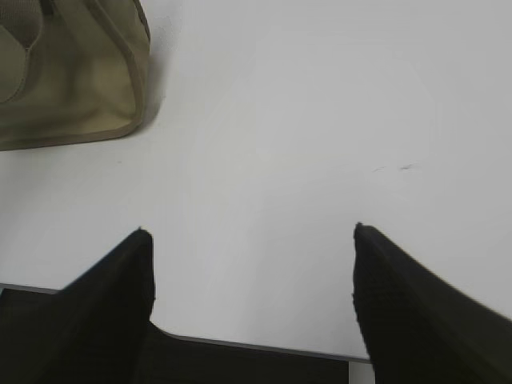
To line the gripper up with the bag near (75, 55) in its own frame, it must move 2.3 cm up.
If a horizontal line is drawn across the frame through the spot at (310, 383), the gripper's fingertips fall above it.
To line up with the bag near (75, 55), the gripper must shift left.
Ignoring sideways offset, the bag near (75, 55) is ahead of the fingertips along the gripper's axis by 29.3 cm.
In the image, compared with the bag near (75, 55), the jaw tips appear lower.
